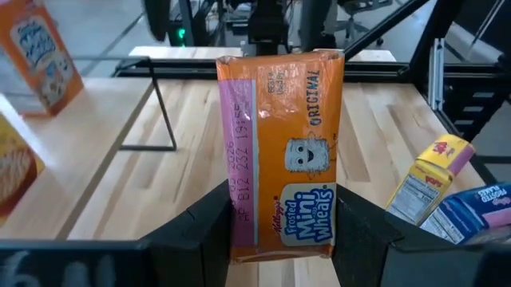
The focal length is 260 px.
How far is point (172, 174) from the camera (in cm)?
43.6
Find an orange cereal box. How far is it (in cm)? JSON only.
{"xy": [281, 90], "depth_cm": 7.9}
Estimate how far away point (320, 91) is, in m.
0.079
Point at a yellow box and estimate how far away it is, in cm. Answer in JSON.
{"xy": [439, 163], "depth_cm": 28.1}
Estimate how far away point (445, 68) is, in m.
0.647
